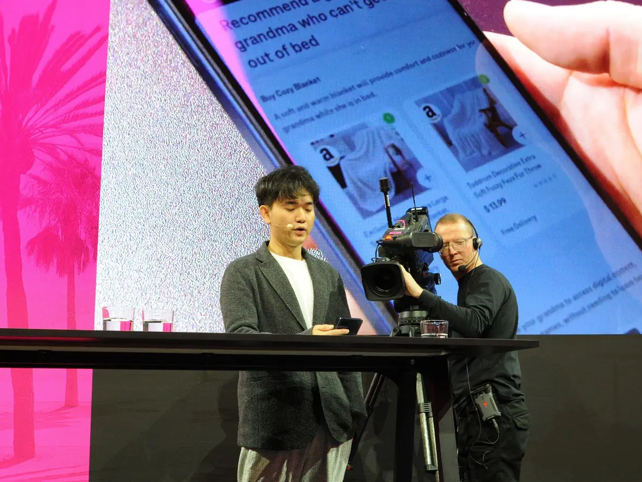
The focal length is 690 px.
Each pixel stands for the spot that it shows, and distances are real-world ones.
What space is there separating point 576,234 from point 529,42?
3.06 feet

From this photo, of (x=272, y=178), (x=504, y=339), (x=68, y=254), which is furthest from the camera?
(x=68, y=254)

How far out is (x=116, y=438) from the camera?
114 inches

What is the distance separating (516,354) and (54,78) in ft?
7.18

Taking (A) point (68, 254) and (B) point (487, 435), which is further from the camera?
(A) point (68, 254)

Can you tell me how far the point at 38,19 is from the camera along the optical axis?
2951mm

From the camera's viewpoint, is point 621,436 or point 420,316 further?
point 621,436

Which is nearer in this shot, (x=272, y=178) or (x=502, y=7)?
(x=272, y=178)

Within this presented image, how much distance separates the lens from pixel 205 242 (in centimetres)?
304

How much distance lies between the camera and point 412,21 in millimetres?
3236

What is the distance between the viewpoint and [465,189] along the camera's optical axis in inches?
126

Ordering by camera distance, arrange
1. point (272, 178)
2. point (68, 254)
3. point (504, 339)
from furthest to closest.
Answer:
point (68, 254)
point (272, 178)
point (504, 339)

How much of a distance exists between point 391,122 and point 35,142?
1.55m

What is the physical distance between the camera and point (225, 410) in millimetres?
2978

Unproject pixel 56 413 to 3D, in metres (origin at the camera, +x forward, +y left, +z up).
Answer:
(2.82, 1.06, -0.69)

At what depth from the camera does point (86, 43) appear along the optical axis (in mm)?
3013

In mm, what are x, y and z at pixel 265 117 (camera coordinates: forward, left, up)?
(3168, 252, 565)

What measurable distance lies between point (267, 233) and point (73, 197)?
0.83 m

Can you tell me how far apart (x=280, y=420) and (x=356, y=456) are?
1.01m

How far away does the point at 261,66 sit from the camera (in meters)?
3.17

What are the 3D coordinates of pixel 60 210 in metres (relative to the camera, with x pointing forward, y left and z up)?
(2.92, 1.08, 0.13)

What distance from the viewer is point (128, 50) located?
3048mm

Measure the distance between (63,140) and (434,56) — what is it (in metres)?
1.70
